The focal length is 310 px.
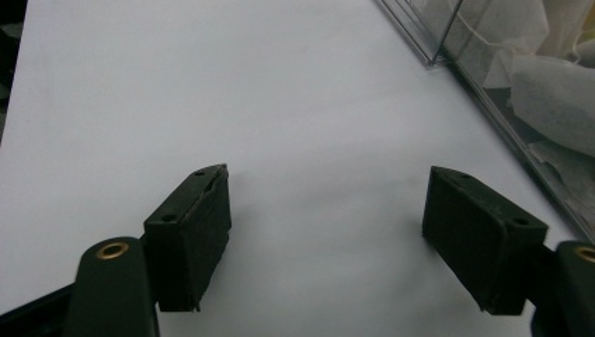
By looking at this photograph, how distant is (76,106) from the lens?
13.8 centimetres

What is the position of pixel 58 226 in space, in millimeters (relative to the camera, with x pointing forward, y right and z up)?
(110, -87, -21)

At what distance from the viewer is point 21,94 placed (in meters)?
0.141

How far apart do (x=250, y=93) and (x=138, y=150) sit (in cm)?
5.4

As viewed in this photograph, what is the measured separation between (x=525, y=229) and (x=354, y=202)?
0.189ft

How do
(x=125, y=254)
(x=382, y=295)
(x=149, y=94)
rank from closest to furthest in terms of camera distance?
1. (x=125, y=254)
2. (x=382, y=295)
3. (x=149, y=94)

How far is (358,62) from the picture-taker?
149mm

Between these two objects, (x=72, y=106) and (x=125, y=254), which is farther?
(x=72, y=106)

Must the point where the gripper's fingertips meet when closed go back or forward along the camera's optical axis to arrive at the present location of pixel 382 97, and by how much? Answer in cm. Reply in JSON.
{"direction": "forward", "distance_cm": 2.4}

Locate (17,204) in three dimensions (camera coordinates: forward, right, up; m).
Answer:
(0.114, -0.106, -0.013)

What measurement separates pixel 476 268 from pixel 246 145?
90 mm

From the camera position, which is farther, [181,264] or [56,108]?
[56,108]

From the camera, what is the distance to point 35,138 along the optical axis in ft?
0.423

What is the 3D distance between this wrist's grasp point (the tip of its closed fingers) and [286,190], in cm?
1.4

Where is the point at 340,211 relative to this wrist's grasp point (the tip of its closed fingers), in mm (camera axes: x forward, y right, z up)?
(-2, 6, -8)

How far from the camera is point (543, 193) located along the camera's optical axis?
113 mm

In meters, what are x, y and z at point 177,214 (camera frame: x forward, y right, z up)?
(0.067, -0.027, -0.010)

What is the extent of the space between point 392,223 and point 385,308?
0.028 m

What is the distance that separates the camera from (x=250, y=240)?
106mm

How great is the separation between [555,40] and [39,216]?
0.187 meters

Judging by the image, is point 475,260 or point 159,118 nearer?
point 475,260

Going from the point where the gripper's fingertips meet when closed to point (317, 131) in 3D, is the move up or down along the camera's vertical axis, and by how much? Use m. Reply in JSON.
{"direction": "up", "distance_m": 0.023}

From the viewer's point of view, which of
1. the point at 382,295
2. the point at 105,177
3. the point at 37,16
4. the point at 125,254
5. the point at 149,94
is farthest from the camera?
the point at 37,16

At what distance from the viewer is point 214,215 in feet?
0.264

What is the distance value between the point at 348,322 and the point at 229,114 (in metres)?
0.094

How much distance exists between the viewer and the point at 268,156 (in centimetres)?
12.3

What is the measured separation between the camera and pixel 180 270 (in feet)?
0.215
